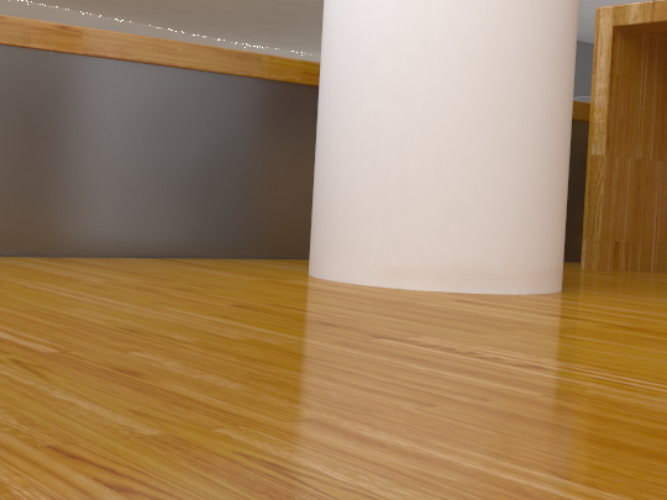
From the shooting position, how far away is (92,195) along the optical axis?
1.97 m

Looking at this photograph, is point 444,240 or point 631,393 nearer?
point 631,393

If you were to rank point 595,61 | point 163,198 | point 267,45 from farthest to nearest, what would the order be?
point 267,45 → point 595,61 → point 163,198

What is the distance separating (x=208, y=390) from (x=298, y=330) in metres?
0.36

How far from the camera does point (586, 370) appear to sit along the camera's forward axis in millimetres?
943

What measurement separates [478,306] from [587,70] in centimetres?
1230

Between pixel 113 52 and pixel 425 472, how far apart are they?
1.54 m

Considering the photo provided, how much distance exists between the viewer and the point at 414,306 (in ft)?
4.63

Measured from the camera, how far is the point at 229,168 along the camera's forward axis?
215 centimetres

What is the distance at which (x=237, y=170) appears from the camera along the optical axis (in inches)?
85.2

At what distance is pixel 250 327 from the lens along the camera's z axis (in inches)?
43.4

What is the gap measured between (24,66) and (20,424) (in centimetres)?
137

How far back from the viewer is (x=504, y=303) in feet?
5.05

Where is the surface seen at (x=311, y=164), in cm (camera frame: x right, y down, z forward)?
(-5, -18, 228)

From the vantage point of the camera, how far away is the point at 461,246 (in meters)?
1.66

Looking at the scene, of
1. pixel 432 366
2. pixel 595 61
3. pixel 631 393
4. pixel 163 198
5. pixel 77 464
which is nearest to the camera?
pixel 77 464

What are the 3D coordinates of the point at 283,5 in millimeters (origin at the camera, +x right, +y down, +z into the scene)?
(-564, -2758, 12251)

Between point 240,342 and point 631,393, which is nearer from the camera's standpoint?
point 631,393

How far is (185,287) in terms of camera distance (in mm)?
1504

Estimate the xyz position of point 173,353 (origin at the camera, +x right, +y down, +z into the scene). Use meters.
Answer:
(-0.13, 0.09, 0.91)

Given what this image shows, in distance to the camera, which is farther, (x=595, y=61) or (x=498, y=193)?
(x=595, y=61)

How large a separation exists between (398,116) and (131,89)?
0.59 m

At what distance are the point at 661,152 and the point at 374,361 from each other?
1865 mm
